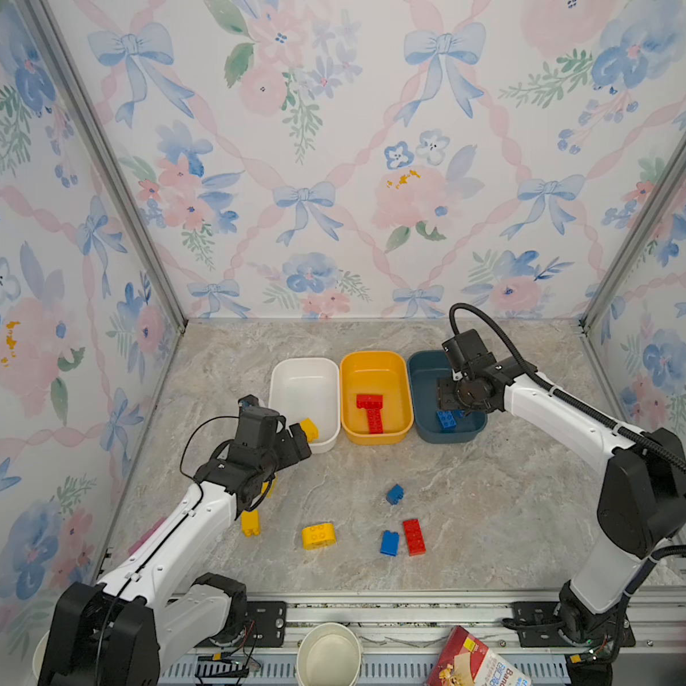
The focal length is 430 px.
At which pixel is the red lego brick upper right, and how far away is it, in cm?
(363, 401), 102.8 cm
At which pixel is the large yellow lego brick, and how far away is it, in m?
(321, 535), 0.821 m
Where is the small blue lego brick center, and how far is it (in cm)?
(397, 492), 89.7 cm
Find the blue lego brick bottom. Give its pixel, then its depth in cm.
(389, 546), 83.6 cm
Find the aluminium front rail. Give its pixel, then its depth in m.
(394, 630), 0.755 m
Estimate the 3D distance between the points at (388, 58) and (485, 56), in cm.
17.7
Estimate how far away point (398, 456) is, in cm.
96.4
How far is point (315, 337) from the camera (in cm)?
119.4
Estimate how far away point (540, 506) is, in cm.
89.9
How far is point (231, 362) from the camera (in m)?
1.140
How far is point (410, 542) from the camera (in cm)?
83.3
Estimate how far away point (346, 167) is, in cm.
93.3
